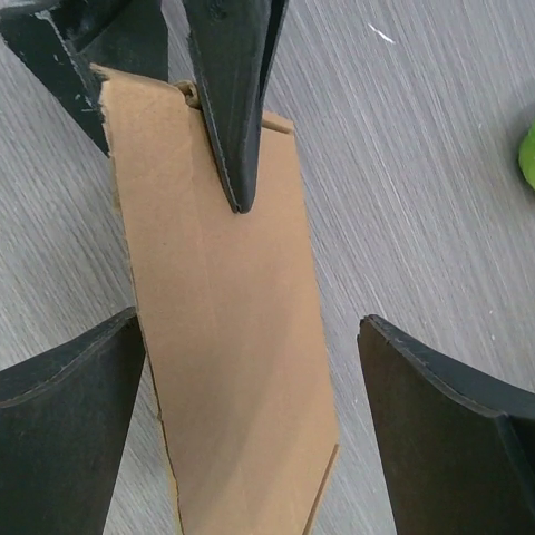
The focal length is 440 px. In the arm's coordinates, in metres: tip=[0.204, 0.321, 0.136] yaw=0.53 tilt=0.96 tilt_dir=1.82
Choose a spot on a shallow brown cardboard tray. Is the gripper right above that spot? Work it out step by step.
Shallow brown cardboard tray: pixel (226, 284)
Going straight down, the gripper lands at: (241, 317)
Offset right in the image ~ -0.006 m
Offset up in the image ~ 0.011 m
Image right, in the arm's axes = (cos(yaw), sin(yaw)) = (cos(0.53), sin(0.53)) = (0.863, 0.506)
Image up, in the arm's axes = (-sin(yaw), cos(yaw)) = (-0.506, 0.863)
Move = offset right * image right + offset up * image up = -0.006 * (0.863, 0.506) + 0.011 * (-0.506, 0.863) = (-0.011, 0.006) m
Target = tip + move = (0.204, 0.321) + (-0.011, 0.006) = (0.193, 0.327) m
Distance to move = sqrt((-0.011)**2 + 0.006**2) = 0.013 m
Lined up (within 0.02 m)? 0.013 < 0.02, so yes
